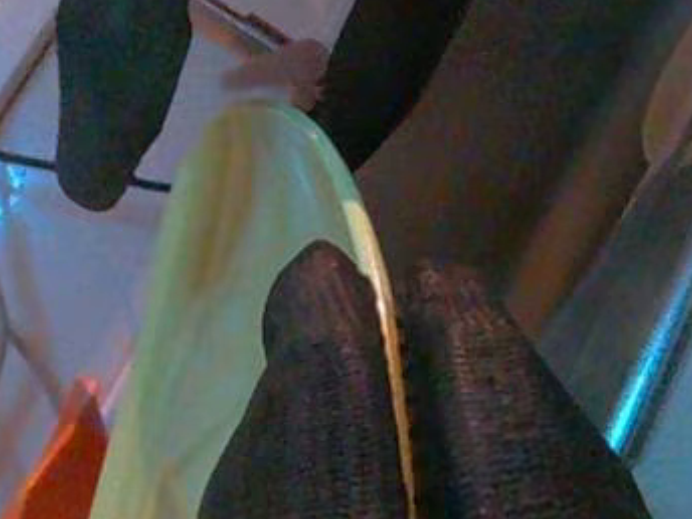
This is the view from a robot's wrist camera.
Q1. Find the distance between the spot at (308, 421) and the camera. Use millimeters.
A1. 67 mm

Q2. Quick one: the spot at (171, 495) or the spot at (330, 330), which is farther out from the camera?
A2. the spot at (171, 495)

Q3. Which is closest to the camera between the spot at (3, 347) and the spot at (513, 511)?
A3. the spot at (513, 511)

Q4. how far away is the spot at (135, 473) from the camera in this shot
Use millimeters.
A4. 230 mm

Q5. Quick one: depth of the spot at (379, 369)? Use millimeters.
A5. 74 mm

Q6. Please determine how far apart the spot at (171, 495) and the spot at (3, 347) are. Use millimeters.
A6. 362 mm

